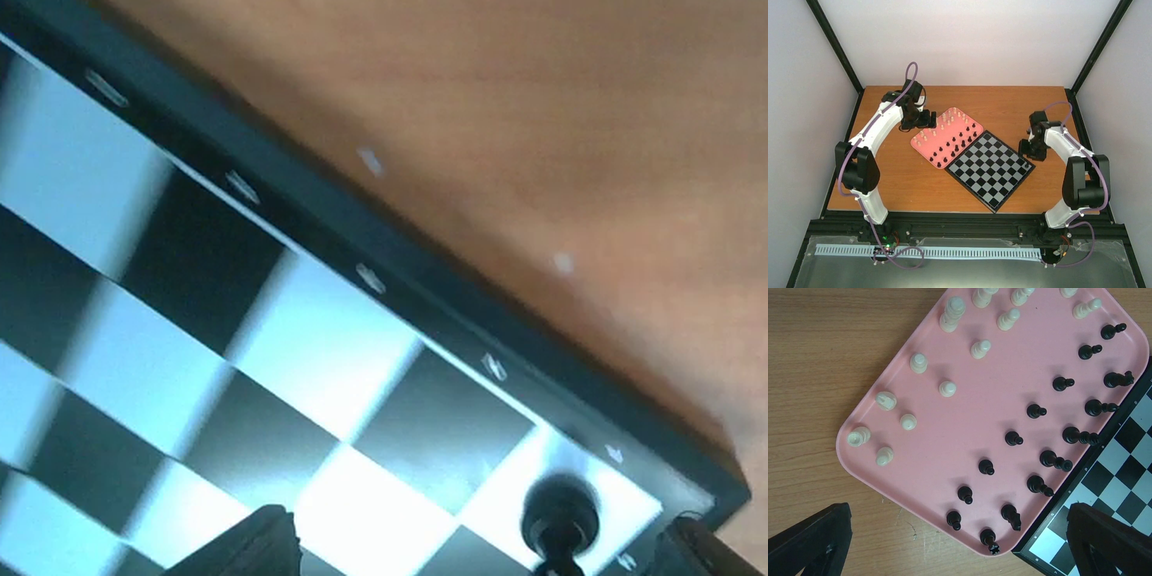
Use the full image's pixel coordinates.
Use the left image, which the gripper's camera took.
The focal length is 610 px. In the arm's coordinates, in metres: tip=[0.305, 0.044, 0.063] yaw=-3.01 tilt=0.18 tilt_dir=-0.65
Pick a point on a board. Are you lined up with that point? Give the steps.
Board: at (164, 254)
Where the gripper would land: (507, 428)
Gap right in the image ≈ -0.076 m
Gap up in the image ≈ 0.035 m
Image right, in the arm's axes = (cos(yaw), sin(yaw)) = (cos(-3.01), sin(-3.01)) = (-0.991, -0.131)
Image up, in the arm's axes = (-sin(yaw), cos(yaw)) = (0.131, -0.991)
Move = gap right × image right + gap up × image up = -0.076 × (-0.991, -0.131) + 0.035 × (0.131, -0.991) = (0.080, -0.025) m
New position = tip + move = (0.305, 0.044) + (0.080, -0.025) = (0.385, 0.019) m
Length of the move = √(0.080² + (-0.025)²) = 0.084 m
Lined up (within 0.02 m)? 0.084 ≥ 0.02, so no
